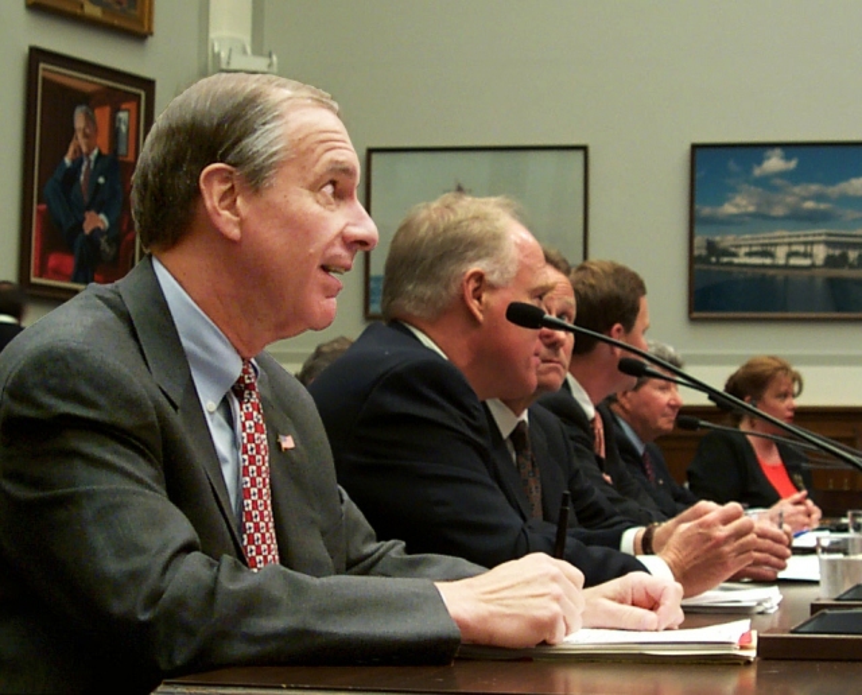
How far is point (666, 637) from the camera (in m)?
2.872
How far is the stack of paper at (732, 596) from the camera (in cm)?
417.9
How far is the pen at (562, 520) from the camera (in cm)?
370.9
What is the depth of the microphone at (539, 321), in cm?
443.1
